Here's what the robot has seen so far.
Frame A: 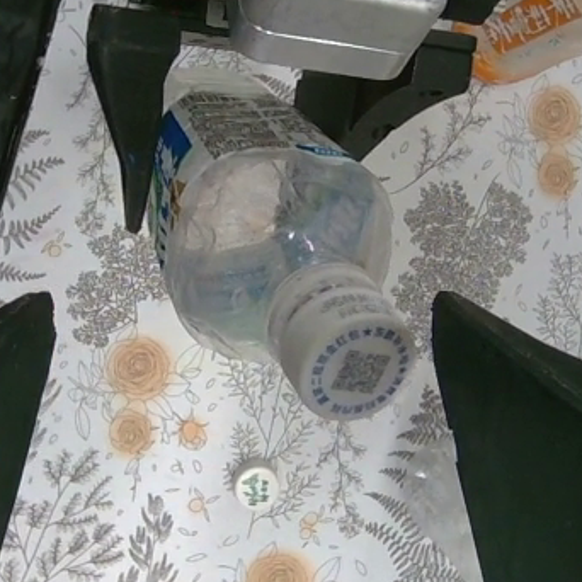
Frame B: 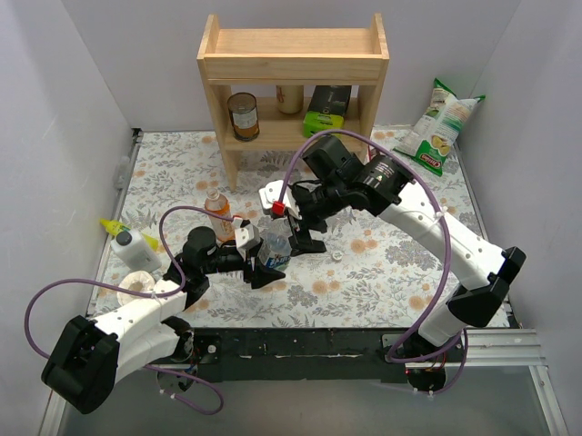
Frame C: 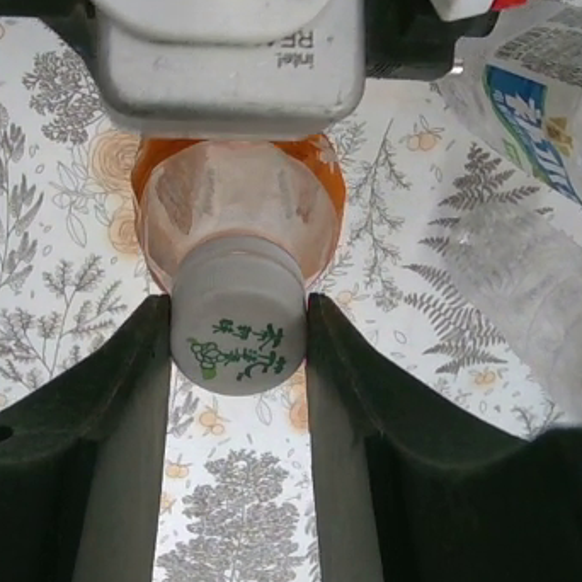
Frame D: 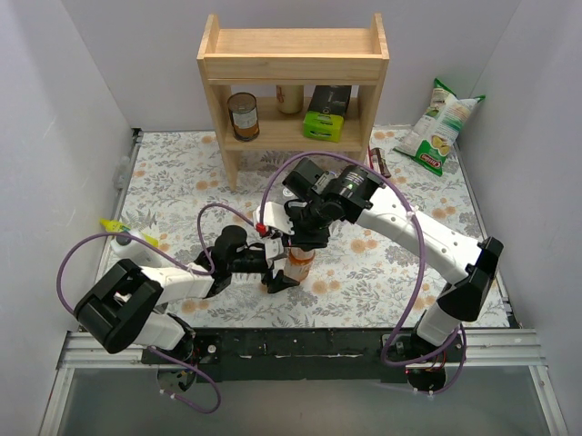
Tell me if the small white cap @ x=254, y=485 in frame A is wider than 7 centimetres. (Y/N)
N
